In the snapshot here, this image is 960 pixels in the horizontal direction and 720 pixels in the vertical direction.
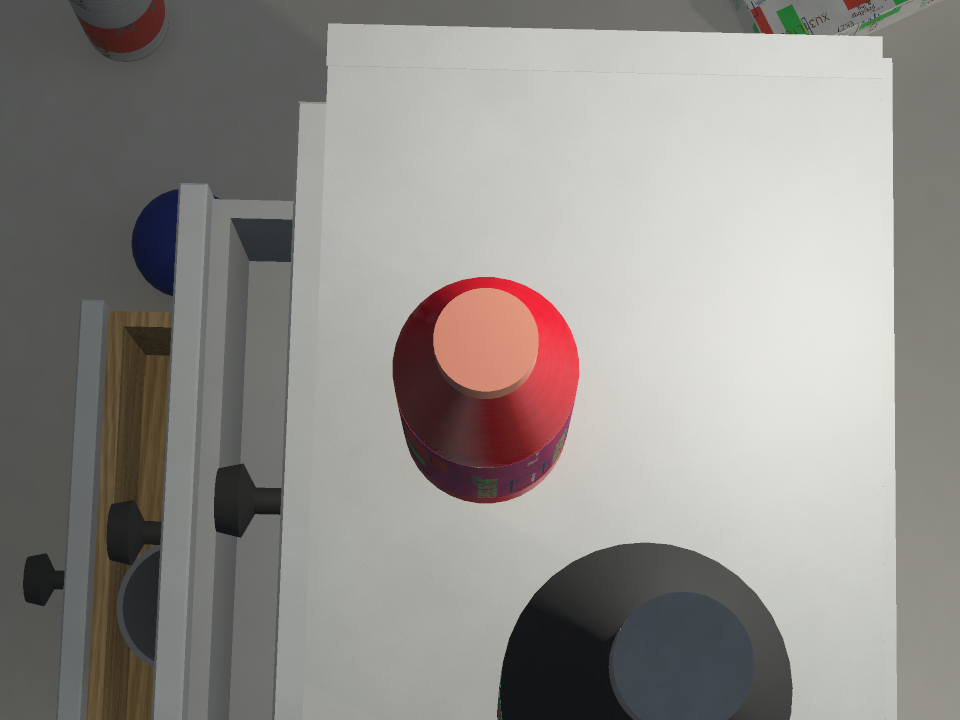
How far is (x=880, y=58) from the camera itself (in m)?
0.833

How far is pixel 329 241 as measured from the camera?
82.2 cm

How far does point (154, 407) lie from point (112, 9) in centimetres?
24.9

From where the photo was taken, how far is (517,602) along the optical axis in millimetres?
798

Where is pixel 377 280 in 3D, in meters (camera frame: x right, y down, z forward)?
(-0.036, -0.028, 0.819)

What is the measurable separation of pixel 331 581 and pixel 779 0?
0.747 meters

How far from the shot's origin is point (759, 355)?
814 millimetres

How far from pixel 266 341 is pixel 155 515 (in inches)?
10.16

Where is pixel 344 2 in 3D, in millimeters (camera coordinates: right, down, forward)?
(-86, -226, 1482)

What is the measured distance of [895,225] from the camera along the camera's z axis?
145.4 cm

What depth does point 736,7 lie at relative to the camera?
4.819 feet

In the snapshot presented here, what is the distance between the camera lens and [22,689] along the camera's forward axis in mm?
1402

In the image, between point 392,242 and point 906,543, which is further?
point 906,543

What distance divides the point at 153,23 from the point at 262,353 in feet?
1.453

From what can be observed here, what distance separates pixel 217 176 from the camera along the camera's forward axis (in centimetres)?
146.1

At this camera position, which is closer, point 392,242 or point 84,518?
point 392,242

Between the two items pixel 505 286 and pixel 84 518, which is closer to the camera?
pixel 505 286
